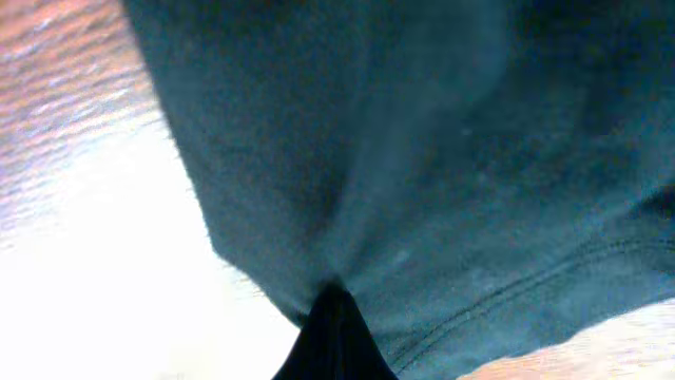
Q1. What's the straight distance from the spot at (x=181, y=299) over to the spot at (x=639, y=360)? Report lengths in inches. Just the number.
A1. 5.7

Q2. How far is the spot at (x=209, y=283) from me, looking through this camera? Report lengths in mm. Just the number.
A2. 94

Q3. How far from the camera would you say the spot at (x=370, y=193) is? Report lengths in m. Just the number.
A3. 0.077

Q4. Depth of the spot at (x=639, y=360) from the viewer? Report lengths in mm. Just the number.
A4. 110

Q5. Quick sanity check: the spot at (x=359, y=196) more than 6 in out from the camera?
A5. no

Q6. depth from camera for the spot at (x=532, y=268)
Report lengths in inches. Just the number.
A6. 3.5

